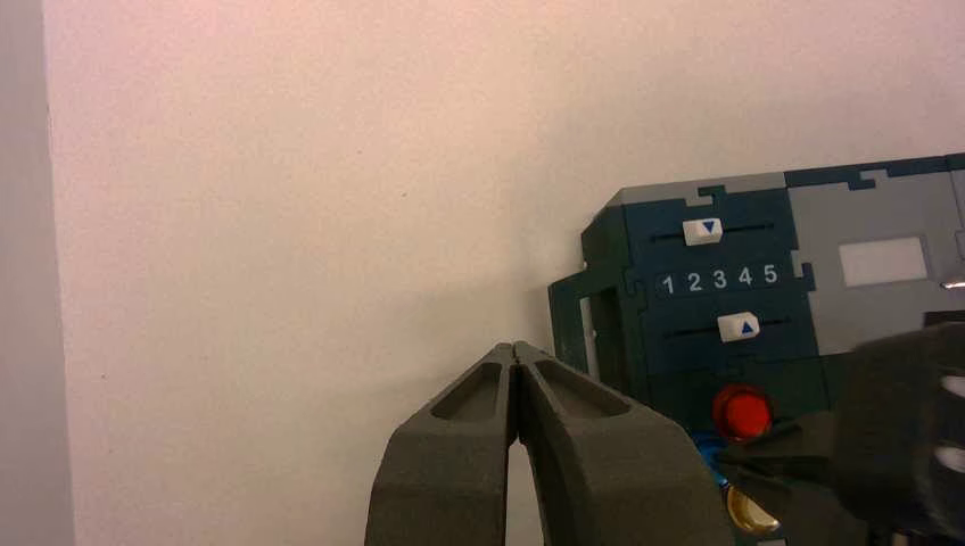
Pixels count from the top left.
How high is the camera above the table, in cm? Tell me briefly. It's 37 centimetres up.
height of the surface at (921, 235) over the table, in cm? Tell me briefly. Its height is 9 centimetres.
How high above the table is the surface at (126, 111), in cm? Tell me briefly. Its height is 0 centimetres.
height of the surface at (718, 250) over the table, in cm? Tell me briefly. It's 9 centimetres up.
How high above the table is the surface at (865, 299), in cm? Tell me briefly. It's 9 centimetres up.
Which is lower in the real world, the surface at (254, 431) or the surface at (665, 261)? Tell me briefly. It's the surface at (254, 431).
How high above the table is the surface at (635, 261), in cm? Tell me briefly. Its height is 9 centimetres.
